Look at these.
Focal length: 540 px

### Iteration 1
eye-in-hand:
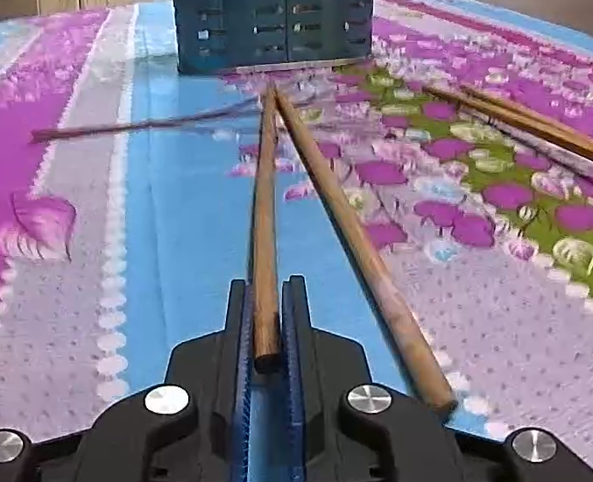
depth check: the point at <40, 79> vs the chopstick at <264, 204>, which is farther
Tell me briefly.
Looks like the point at <40, 79>.

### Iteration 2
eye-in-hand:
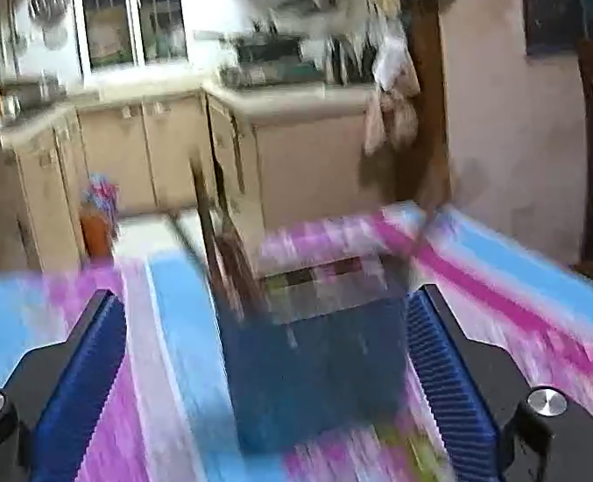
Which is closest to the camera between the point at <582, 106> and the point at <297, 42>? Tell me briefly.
Going with the point at <582, 106>.
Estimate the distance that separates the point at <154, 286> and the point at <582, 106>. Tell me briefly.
Looks like 179.5 cm.
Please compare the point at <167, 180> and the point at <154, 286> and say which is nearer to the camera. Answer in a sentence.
I'd say the point at <154, 286>.
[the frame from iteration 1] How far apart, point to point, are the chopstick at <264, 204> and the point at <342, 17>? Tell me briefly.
~22.1 cm
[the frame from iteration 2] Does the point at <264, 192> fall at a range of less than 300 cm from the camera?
Yes.
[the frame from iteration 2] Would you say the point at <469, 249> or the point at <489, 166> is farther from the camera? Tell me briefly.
The point at <489, 166>, I'd say.
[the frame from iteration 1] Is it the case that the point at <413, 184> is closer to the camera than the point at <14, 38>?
Yes.
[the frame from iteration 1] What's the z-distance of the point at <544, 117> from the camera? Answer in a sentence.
It's about 25.9 cm away.
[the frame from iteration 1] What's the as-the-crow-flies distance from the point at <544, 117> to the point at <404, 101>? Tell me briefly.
Around 8.2 cm.
